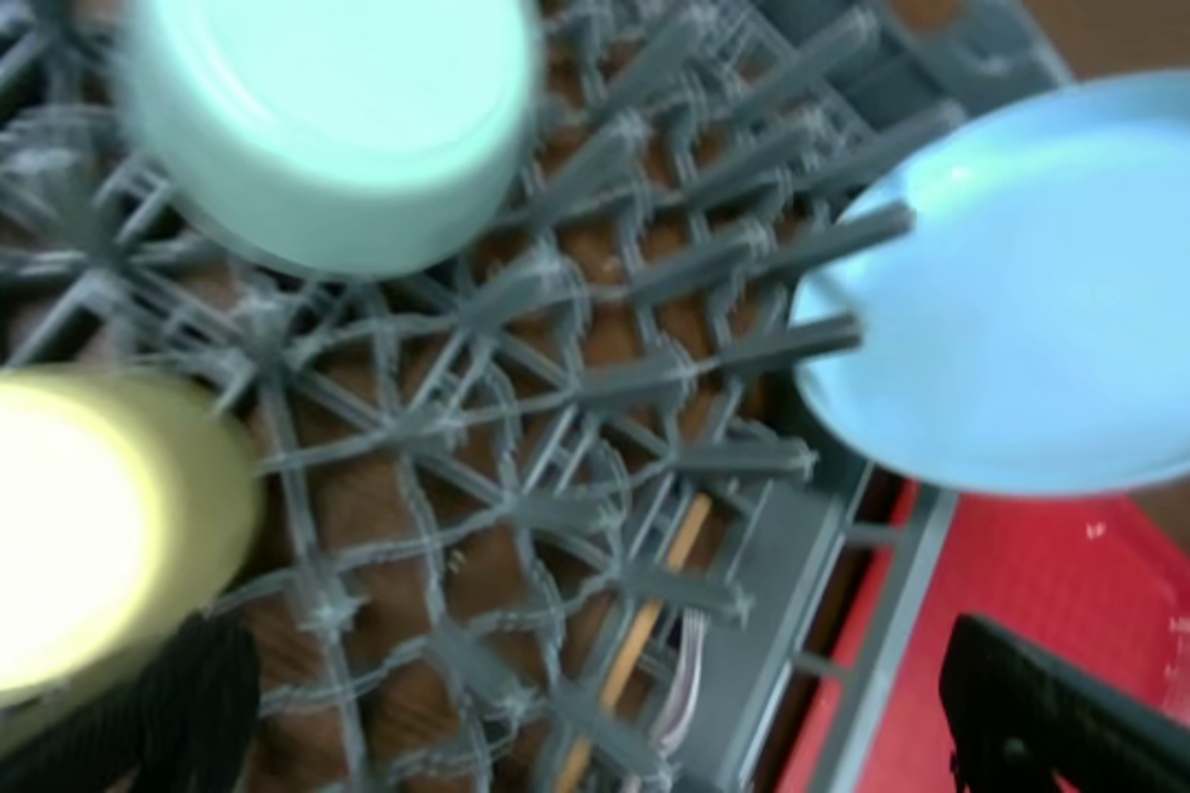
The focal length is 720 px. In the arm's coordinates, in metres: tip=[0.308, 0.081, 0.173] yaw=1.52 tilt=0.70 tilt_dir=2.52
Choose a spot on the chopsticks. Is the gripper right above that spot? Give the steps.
Chopsticks: at (637, 631)
Going straight down, the gripper lands at: (393, 546)
Offset right in the image ≈ 0.089 m
Offset up in the image ≈ -0.033 m
Image right, in the arm's axes = (cos(yaw), sin(yaw)) = (cos(1.52), sin(1.52)) = (0.051, 0.999)
Image up, in the arm's axes = (-sin(yaw), cos(yaw)) = (-0.999, 0.051)
Move = offset right × image right + offset up × image up = 0.089 × (0.051, 0.999) + (-0.033) × (-0.999, 0.051) = (0.038, 0.087) m
Goal = tip + move = (0.308, 0.081) + (0.038, 0.087) = (0.346, 0.168) m
Length of the move = √(0.038² + 0.087²) = 0.095 m
Lined up (within 0.02 m)? 0.095 ≥ 0.02, so no
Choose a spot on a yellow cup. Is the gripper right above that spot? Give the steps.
Yellow cup: at (47, 540)
Going straight down, the gripper lands at: (393, 546)
Offset right in the image ≈ -0.076 m
Offset up in the image ≈ 0.011 m
Image right, in the arm's axes = (cos(yaw), sin(yaw)) = (cos(1.52), sin(1.52)) = (0.051, 0.999)
Image up, in the arm's axes = (-sin(yaw), cos(yaw)) = (-0.999, 0.051)
Move = offset right × image right + offset up × image up = -0.076 × (0.051, 0.999) + 0.011 × (-0.999, 0.051) = (-0.015, -0.075) m
Goal = tip + move = (0.308, 0.081) + (-0.015, -0.075) = (0.293, 0.006) m
Length of the move = √((-0.015)² + (-0.075)²) = 0.076 m
Lined up (within 0.02 m)? 0.076 ≥ 0.02, so no
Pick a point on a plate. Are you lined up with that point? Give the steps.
Plate: at (1087, 287)
Going straight down, the gripper lands at: (393, 546)
Offset right in the image ≈ 0.218 m
Offset up in the image ≈ 0.093 m
Image right, in the arm's axes = (cos(yaw), sin(yaw)) = (cos(1.52), sin(1.52)) = (0.051, 0.999)
Image up, in the arm's axes = (-sin(yaw), cos(yaw)) = (-0.999, 0.051)
Move = offset right × image right + offset up × image up = 0.218 × (0.051, 0.999) + 0.093 × (-0.999, 0.051) = (-0.082, 0.223) m
Goal = tip + move = (0.308, 0.081) + (-0.082, 0.223) = (0.226, 0.304) m
Length of the move = √((-0.082)² + 0.223²) = 0.238 m
Lined up (within 0.02 m)? 0.238 ≥ 0.02, so no
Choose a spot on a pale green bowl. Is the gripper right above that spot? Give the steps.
Pale green bowl: at (336, 111)
Going straight down, the gripper lands at: (393, 546)
Offset right in the image ≈ -0.032 m
Offset up in the image ≈ 0.112 m
Image right, in the arm's axes = (cos(yaw), sin(yaw)) = (cos(1.52), sin(1.52)) = (0.051, 0.999)
Image up, in the arm's axes = (-sin(yaw), cos(yaw)) = (-0.999, 0.051)
Move = offset right × image right + offset up × image up = -0.032 × (0.051, 0.999) + 0.112 × (-0.999, 0.051) = (-0.114, -0.026) m
Goal = tip + move = (0.308, 0.081) + (-0.114, -0.026) = (0.194, 0.055) m
Length of the move = √((-0.114)² + (-0.026)²) = 0.117 m
Lined up (within 0.02 m)? 0.117 ≥ 0.02, so no
